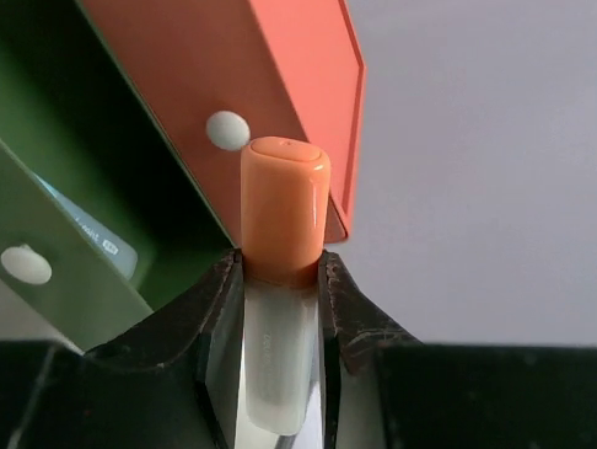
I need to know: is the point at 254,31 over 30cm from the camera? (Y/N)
N.
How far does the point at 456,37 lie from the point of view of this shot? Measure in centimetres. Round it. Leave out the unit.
54
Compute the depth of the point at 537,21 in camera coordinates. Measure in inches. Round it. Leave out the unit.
20
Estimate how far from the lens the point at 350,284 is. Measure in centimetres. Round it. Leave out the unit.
11
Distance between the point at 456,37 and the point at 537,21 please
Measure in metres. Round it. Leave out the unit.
0.09
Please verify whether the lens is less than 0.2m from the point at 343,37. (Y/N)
N.
